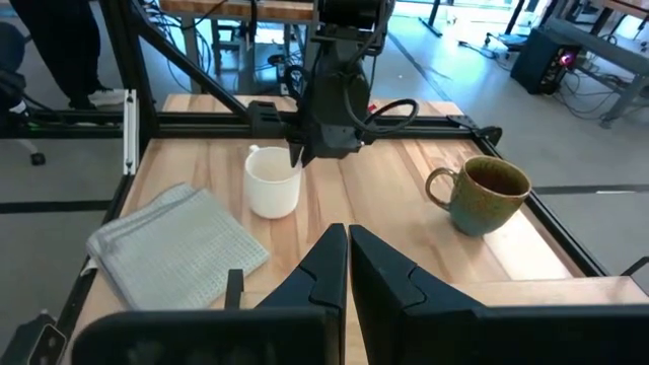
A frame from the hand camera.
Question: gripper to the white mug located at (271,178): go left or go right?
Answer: Left

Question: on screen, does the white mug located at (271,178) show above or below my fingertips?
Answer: Above

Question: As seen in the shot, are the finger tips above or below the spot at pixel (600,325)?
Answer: Above

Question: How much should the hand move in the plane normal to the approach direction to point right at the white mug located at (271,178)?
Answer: 9.6 cm to the left and 12.9 cm down

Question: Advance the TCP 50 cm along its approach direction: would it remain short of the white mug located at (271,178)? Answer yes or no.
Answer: No

